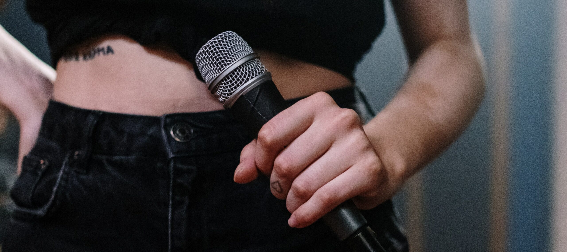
Input: what is distance of the belt loop at (85,143) to the camera
Use mm. Reply in plain English.
Output: The belt loop at (85,143) has a depth from the camera of 353 millimetres.
Input: what is distance of the spot at (428,21) to the camera
Use mm. Reply in plain English.
Output: The spot at (428,21) has a depth from the camera of 439 millimetres.
Input: what is distance of the spot at (148,64) to the camera
Use mm. Reply in plain English.
Output: The spot at (148,64) has a depth from the camera of 365 millimetres.
Input: what is distance of the spot at (191,159) to the camera
Use mm. Reply in plain English.
Output: The spot at (191,159) has a depth from the camera of 336 millimetres.
